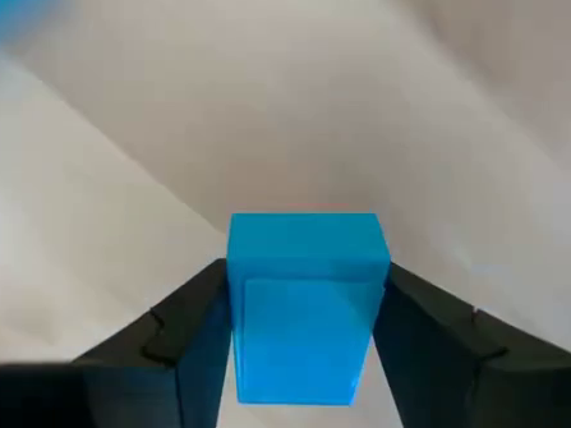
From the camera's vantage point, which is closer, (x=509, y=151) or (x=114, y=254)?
(x=509, y=151)

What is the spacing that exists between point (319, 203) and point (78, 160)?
91 mm

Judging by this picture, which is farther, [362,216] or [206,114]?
[206,114]

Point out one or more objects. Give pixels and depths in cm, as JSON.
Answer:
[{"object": "blue-teal block", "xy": [305, 304], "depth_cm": 9.4}]

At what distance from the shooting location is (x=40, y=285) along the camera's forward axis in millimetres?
167

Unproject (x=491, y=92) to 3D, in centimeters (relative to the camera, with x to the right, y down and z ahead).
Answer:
(6.4, -3.8, 13.1)

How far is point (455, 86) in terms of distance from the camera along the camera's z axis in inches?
5.17

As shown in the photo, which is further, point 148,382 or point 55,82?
point 55,82

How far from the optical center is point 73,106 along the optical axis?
0.14 m

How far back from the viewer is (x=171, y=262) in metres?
0.16

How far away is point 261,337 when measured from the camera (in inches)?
3.92

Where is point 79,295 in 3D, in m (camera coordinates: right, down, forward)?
(-0.085, 0.034, 0.167)

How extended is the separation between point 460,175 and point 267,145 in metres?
0.07

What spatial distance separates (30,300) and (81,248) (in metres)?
0.04

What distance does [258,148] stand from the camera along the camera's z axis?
14.3 cm

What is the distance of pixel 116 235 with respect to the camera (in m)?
0.16

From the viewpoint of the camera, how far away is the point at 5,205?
15.8cm

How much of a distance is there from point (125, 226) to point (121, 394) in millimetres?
122
